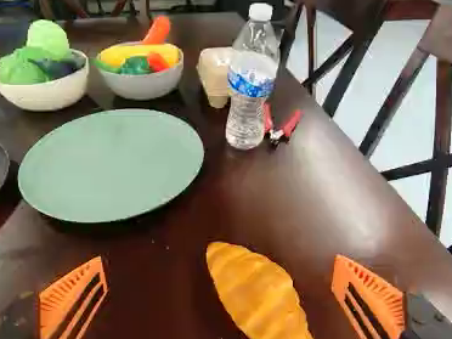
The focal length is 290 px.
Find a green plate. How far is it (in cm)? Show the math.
Pixel: (114, 164)
Endpoints: (20, 186), (201, 145)
Size in the image = √((201 - 20)² + (186 - 145)²) = 186 px
Actual size ≈ 25.1 cm
Distance from the camera = focal length × actual size / size in the image = 290 × 25.1 / 186 = 39.1 cm
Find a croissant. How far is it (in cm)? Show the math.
Pixel: (258, 294)
Endpoints: (232, 318), (296, 291)
Size in the image = √((296 - 232)² + (318 - 291)²) = 69 px
Actual size ≈ 6.1 cm
Distance from the camera = focal length × actual size / size in the image = 290 × 6.1 / 69 = 25.6 cm
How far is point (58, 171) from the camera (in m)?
0.411
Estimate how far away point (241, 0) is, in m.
2.698
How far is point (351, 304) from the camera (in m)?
0.159
